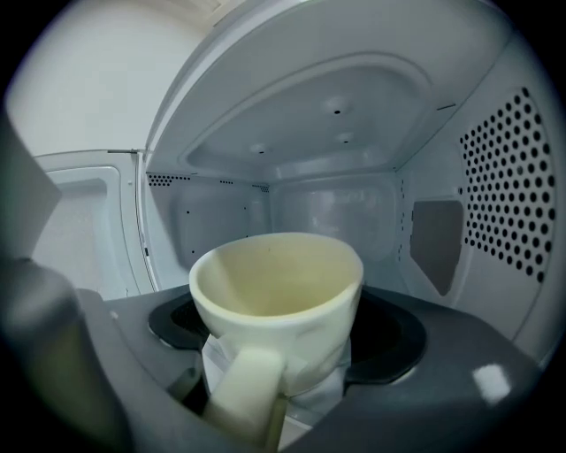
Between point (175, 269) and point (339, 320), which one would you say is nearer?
point (339, 320)

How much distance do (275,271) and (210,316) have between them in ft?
0.225

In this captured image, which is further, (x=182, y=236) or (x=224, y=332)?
(x=182, y=236)

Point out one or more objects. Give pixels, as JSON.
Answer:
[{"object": "cream ceramic cup", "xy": [278, 292]}, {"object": "perforated side wall", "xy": [513, 204]}]

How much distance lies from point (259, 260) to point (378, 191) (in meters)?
0.259

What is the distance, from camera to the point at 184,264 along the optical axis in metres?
0.168

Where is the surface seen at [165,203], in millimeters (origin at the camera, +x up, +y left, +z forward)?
(23, 153, 141)

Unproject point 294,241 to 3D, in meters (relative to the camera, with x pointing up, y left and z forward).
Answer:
(-0.017, -0.010, 0.116)

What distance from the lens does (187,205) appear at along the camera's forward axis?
0.566 feet

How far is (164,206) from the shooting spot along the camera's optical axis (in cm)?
13.9

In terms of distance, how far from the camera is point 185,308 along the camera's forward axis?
0.200 feet

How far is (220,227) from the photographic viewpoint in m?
0.226

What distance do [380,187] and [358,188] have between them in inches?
1.77

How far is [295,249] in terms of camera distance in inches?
4.54

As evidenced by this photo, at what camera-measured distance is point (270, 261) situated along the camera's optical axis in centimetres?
11.5

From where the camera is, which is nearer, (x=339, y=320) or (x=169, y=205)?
(x=339, y=320)

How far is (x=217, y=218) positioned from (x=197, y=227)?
0.039 meters

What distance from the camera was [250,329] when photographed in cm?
5.2
